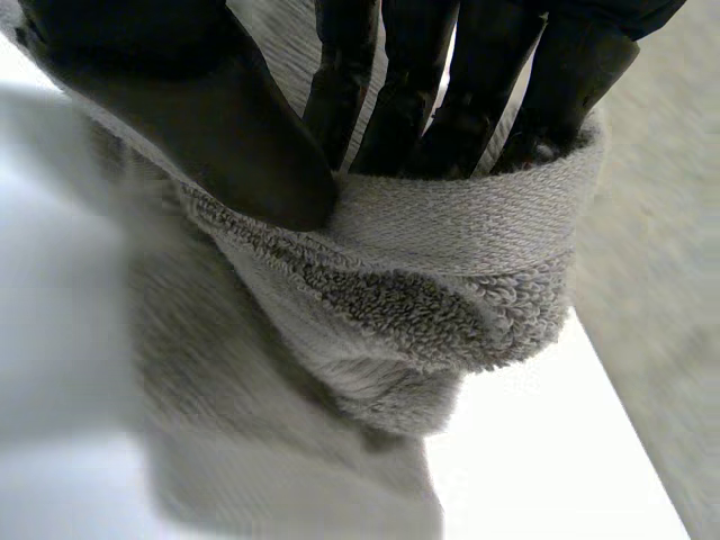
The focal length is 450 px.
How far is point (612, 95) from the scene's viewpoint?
654mm

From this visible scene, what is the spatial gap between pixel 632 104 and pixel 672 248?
0.724ft

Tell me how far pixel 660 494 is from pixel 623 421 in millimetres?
83

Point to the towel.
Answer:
(450, 280)

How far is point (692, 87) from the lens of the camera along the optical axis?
0.586 meters

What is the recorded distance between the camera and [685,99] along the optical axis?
589 mm

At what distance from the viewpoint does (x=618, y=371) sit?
1.895 ft

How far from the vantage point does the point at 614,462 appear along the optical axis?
48.1 centimetres

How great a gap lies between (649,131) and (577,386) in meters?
0.373

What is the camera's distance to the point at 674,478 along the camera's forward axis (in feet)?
1.694

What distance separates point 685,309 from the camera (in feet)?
1.781

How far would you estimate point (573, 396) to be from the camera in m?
0.496

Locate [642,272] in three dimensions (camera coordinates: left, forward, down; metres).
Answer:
(-0.380, 0.582, 0.009)

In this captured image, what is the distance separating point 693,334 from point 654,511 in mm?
210

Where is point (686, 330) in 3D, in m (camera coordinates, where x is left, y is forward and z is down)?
(-0.405, 0.538, 0.078)
